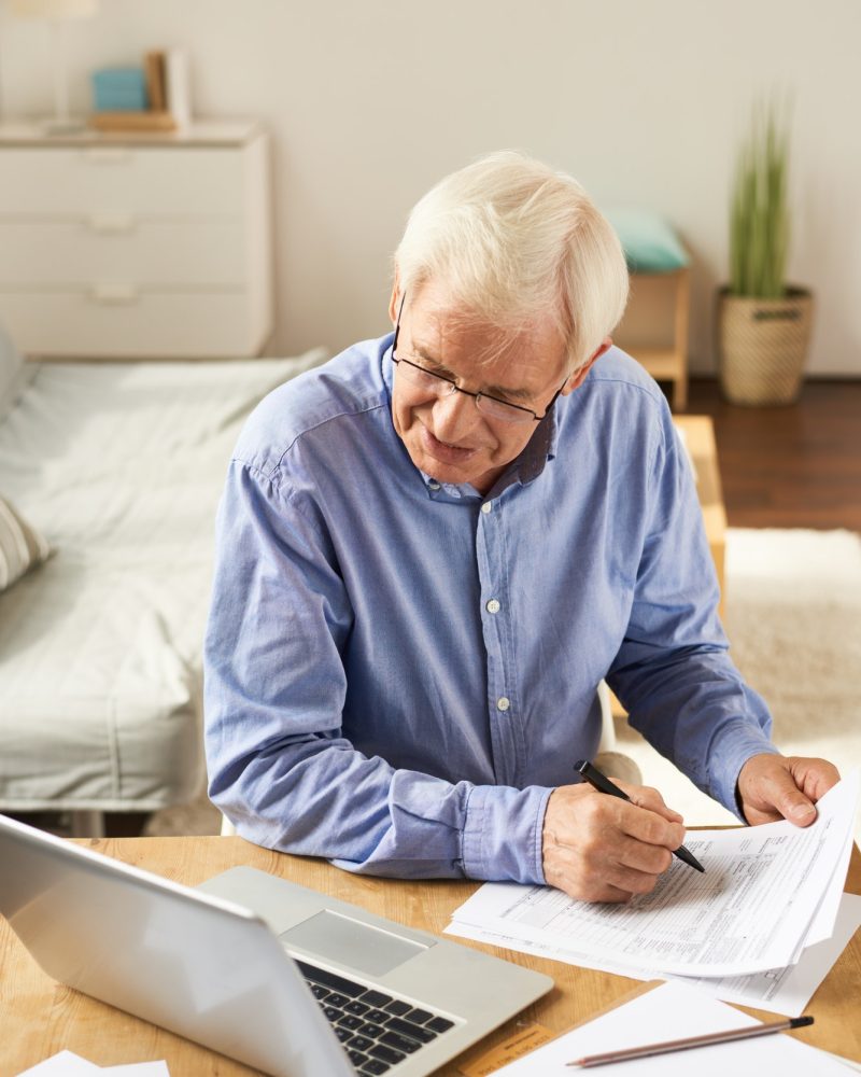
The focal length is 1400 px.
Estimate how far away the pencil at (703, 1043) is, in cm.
85.0
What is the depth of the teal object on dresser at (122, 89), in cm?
476.2
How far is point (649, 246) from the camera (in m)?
4.555
